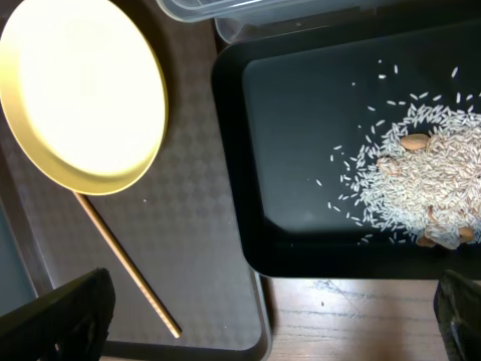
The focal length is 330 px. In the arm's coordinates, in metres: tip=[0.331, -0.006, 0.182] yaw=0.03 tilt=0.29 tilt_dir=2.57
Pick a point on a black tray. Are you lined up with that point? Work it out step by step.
Black tray: at (283, 150)
Where the gripper would land: (326, 162)
Error right in the image ~ -0.038 m
Error up in the image ~ 0.008 m
Image right, in the arm's axes = (cos(yaw), sin(yaw)) = (cos(0.03), sin(0.03)) = (1.000, 0.030)
Image up, in the arm's axes = (-sin(yaw), cos(yaw)) = (-0.030, 1.000)
Move = error right * image right + error up * image up = -0.038 * (1.000, 0.030) + 0.008 * (-0.030, 1.000) = (-0.038, 0.007) m
Target = tip + move = (0.331, -0.006) + (-0.038, 0.007) = (0.293, 0.001) m
Distance to move = sqrt((-0.038)**2 + 0.007**2) = 0.039 m
Lined up (within 0.02 m)? 0.039 >= 0.02, so no
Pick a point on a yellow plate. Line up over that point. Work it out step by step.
Yellow plate: at (83, 89)
Where the gripper would land: (326, 162)
Error right in the image ~ -0.234 m
Error up in the image ~ 0.059 m
Image right, in the arm's axes = (cos(yaw), sin(yaw)) = (cos(0.03), sin(0.03)) = (1.000, 0.030)
Image up, in the arm's axes = (-sin(yaw), cos(yaw)) = (-0.030, 1.000)
Move = error right * image right + error up * image up = -0.234 * (1.000, 0.030) + 0.059 * (-0.030, 1.000) = (-0.236, 0.052) m
Target = tip + move = (0.331, -0.006) + (-0.236, 0.052) = (0.095, 0.046) m
Distance to move = sqrt((-0.236)**2 + 0.052**2) = 0.242 m
Lined up to begin with (within 0.02 m)? 0.242 >= 0.02, so no
